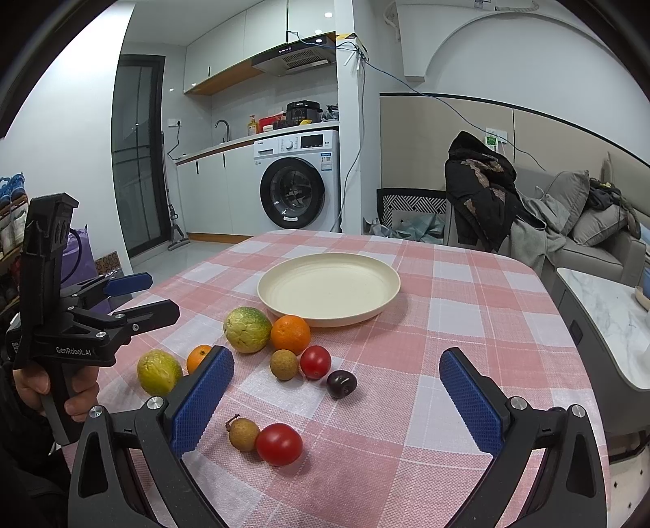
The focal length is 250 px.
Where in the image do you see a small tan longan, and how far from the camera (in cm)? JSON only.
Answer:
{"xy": [244, 433], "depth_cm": 14.2}

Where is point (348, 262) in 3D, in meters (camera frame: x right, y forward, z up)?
(0.021, 0.430, 0.031)

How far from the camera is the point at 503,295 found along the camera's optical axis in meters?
0.336

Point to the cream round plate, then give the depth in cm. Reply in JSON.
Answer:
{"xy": [329, 288], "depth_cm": 37.0}

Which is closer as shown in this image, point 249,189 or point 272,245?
point 272,245

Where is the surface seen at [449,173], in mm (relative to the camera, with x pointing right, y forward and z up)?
(624, 1181, 595)

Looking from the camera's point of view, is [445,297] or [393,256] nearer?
[445,297]

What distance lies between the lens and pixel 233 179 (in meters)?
1.959

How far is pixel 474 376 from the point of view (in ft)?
0.258

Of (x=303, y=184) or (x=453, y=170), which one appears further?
(x=303, y=184)

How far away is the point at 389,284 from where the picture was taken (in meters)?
0.358

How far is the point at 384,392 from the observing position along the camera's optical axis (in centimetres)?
20.1

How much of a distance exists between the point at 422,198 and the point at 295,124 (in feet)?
4.223

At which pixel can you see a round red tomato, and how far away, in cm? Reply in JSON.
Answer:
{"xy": [279, 443], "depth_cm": 13.1}

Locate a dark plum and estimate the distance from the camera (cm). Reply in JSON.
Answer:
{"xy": [341, 384], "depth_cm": 19.2}

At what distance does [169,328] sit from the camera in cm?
28.4

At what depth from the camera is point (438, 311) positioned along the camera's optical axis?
1.022 ft

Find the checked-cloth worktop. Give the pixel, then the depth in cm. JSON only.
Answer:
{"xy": [467, 325], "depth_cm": 28.0}

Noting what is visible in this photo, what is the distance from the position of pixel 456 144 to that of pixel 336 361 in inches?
61.30

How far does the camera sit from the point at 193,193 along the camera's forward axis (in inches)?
91.07

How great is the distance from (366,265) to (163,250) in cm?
285.4

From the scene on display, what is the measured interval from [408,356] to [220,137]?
3.500 meters
